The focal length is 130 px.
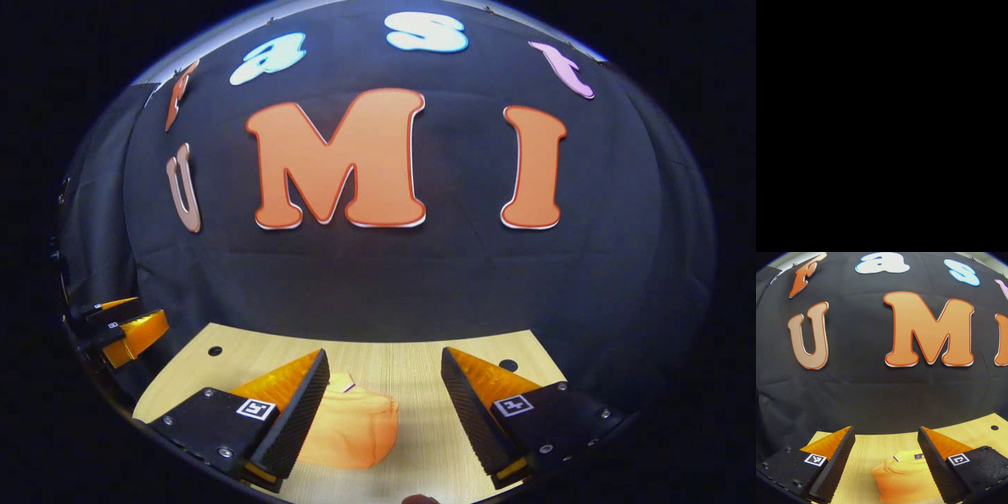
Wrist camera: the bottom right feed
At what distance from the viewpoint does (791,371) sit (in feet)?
1.679

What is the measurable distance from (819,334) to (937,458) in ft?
1.838

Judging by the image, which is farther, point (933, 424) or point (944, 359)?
point (933, 424)

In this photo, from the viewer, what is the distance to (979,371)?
0.418 m

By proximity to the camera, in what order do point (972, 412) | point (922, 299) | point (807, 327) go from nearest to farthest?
point (922, 299), point (807, 327), point (972, 412)

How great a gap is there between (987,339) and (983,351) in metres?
0.068

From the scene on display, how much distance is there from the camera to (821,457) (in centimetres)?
6.9

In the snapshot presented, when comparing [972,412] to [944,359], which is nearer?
[944,359]

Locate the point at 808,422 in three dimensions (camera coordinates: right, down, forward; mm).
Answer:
(-416, 284, 571)

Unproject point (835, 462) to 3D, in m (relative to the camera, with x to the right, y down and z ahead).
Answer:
(-0.038, 0.077, 0.072)

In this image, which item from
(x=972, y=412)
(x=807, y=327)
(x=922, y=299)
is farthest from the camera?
(x=972, y=412)

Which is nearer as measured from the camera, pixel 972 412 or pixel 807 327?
pixel 807 327

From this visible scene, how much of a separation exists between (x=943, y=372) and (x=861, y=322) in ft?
1.256

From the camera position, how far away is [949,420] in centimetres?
53.9

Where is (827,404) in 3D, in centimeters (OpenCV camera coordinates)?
(-26.3, 14.4, 54.8)

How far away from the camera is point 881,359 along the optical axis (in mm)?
454

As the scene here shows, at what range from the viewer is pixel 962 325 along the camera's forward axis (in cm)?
35.9

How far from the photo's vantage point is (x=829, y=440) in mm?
105

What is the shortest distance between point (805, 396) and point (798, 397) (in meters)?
0.047

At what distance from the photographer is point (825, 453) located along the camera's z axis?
0.079 metres

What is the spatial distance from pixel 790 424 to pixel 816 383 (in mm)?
363

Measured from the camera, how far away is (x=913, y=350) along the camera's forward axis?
42.4 centimetres

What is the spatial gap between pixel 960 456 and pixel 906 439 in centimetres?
54.8
